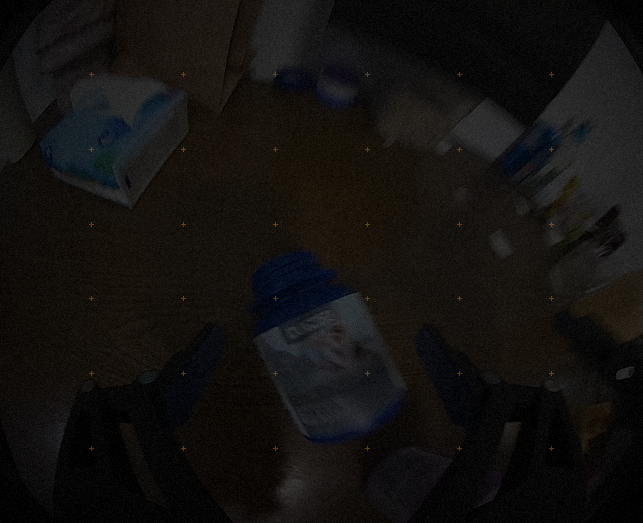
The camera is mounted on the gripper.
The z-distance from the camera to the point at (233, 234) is 17.5 centimeters.
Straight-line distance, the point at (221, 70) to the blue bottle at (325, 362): 26.9 centimeters.
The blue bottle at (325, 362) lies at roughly 9.9 centimeters from the camera.
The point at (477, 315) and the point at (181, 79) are 40.0 centimeters apart.
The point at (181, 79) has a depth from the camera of 18.4 centimeters.
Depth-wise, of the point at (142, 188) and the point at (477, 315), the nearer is the point at (142, 188).
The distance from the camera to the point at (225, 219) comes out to 17.8 centimeters.
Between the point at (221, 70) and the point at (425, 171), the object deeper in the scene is the point at (425, 171).
